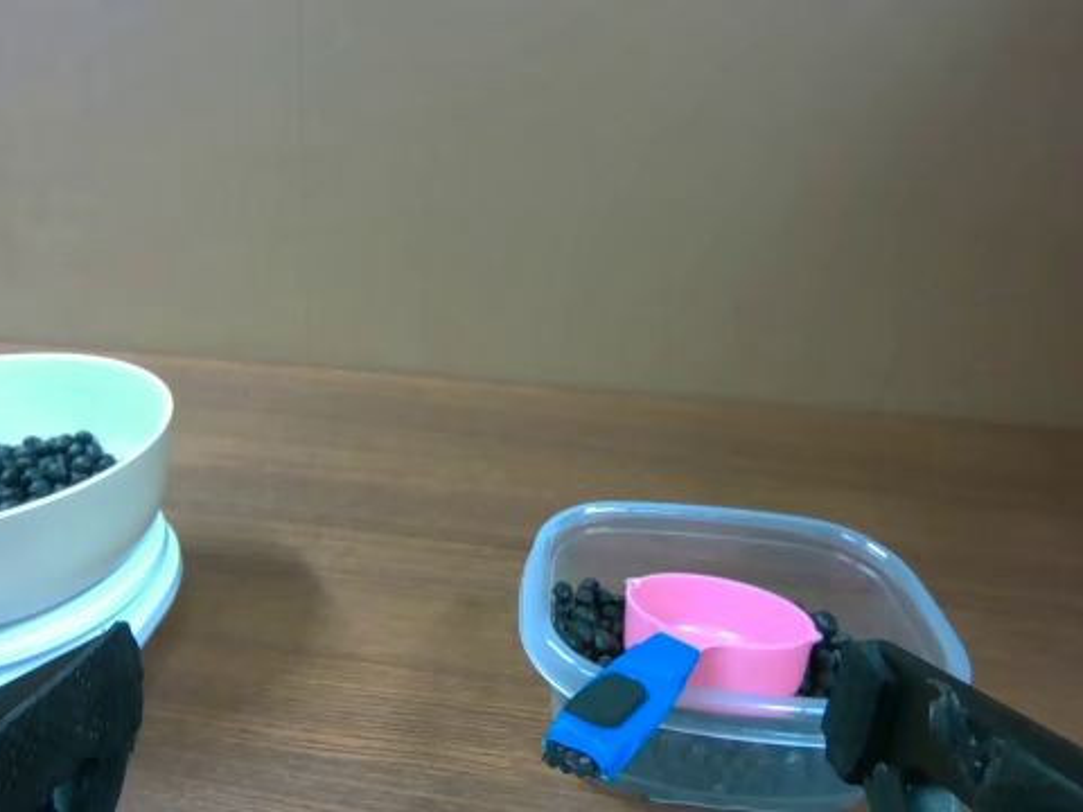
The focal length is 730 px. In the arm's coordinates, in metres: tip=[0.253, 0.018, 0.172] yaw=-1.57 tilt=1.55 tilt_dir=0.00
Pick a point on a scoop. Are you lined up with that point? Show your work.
Scoop: pixel (693, 650)
Where the gripper would land, going straight down: below the image
Gap right in the image ≈ 0.072 m
Gap up in the image ≈ 0.121 m
Image right, in the arm's axes = (cos(yaw), sin(yaw)) = (cos(-1.57), sin(-1.57)) = (0.001, -1.000)
Image up, in the arm's axes = (-sin(yaw), cos(yaw)) = (1.000, 0.001)
Move = gap right * image right + gap up * image up = 0.072 * (0.001, -1.000) + 0.121 * (1.000, 0.001) = (0.121, -0.072) m
Target = tip + move = (0.253, 0.018) + (0.121, -0.072) = (0.374, -0.054) m
Length of the move = sqrt(0.121^2 + (-0.072)^2) = 0.141 m
Lined up (within 0.02 m)? 0.141 >= 0.02, so no
